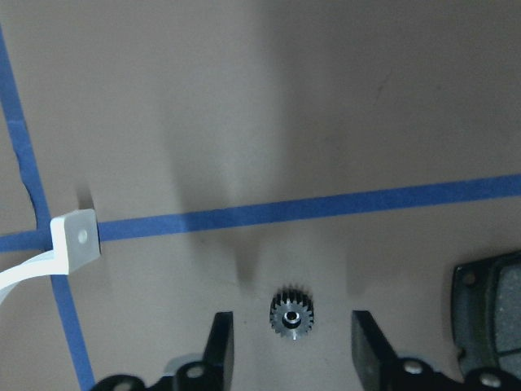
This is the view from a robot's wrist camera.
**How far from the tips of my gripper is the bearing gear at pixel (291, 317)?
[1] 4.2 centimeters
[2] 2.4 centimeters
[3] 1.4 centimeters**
2

